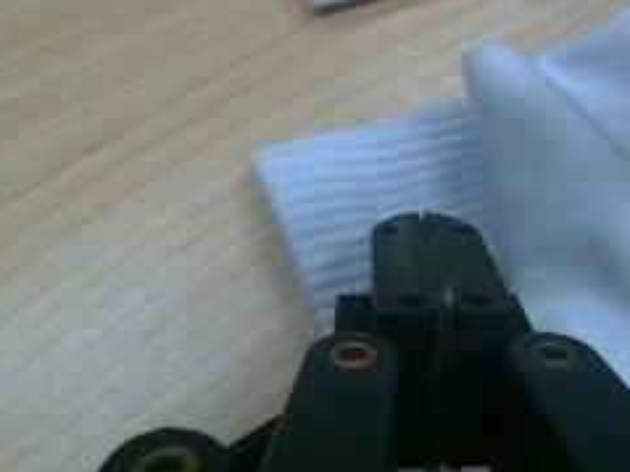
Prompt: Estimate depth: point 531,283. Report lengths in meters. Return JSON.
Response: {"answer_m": 0.093}

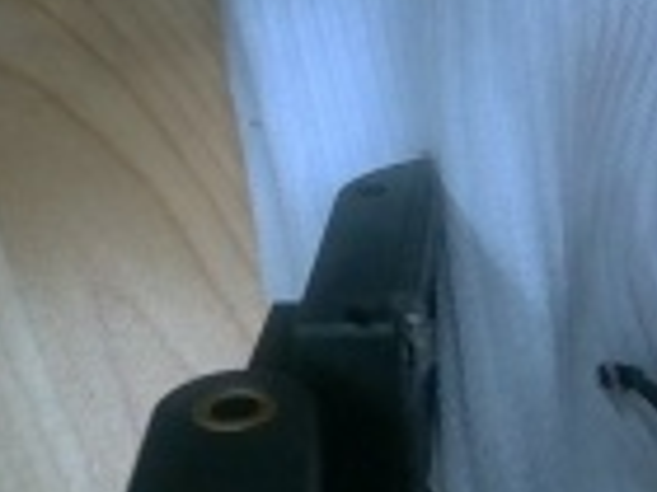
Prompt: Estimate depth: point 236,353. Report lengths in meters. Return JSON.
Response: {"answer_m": 0.132}

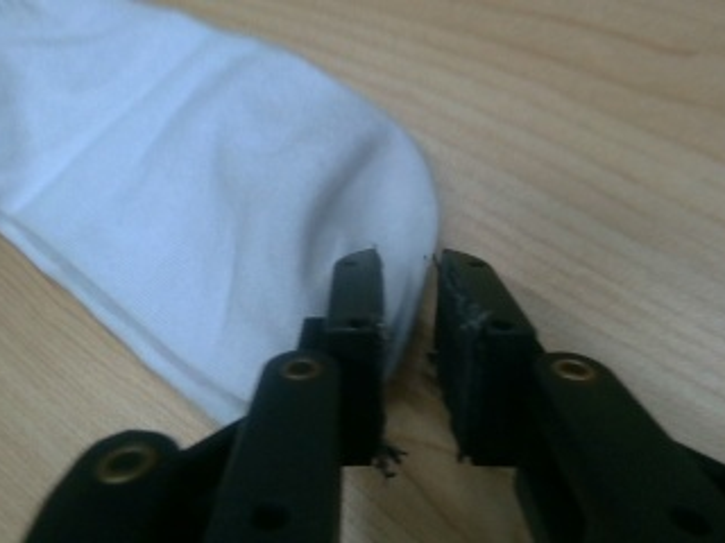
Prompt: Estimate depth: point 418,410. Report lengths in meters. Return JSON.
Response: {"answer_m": 0.113}

